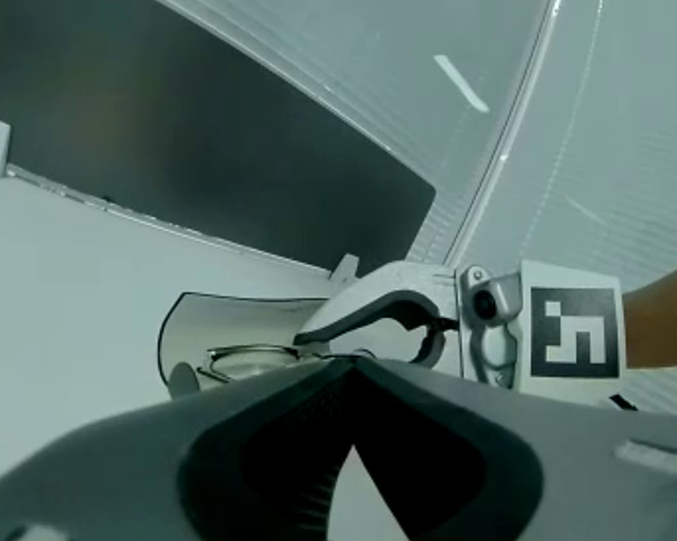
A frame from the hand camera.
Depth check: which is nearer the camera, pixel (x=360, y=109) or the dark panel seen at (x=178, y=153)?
the dark panel seen at (x=178, y=153)
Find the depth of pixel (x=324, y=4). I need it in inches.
14.0 in
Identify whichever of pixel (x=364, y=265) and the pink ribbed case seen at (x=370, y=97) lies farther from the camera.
I can't spot any pink ribbed case.
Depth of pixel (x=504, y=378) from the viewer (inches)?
6.7 in
